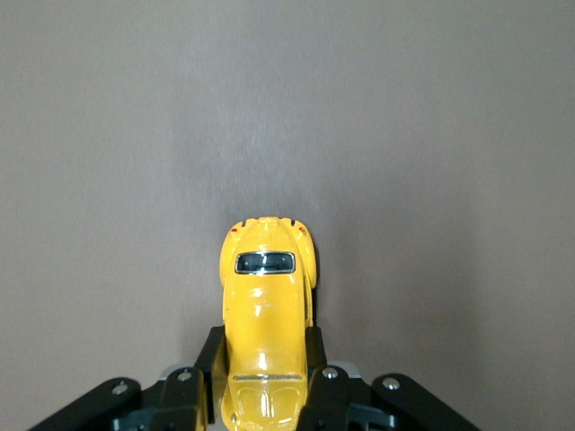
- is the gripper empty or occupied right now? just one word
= occupied
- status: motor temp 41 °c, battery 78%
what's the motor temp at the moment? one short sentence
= the motor temp is 41 °c.
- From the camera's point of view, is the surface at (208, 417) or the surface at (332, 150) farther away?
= surface at (332, 150)
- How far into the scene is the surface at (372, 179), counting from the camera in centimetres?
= 18.3
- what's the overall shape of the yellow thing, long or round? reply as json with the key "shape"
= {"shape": "long"}
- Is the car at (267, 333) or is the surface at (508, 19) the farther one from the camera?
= surface at (508, 19)
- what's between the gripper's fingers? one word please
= car
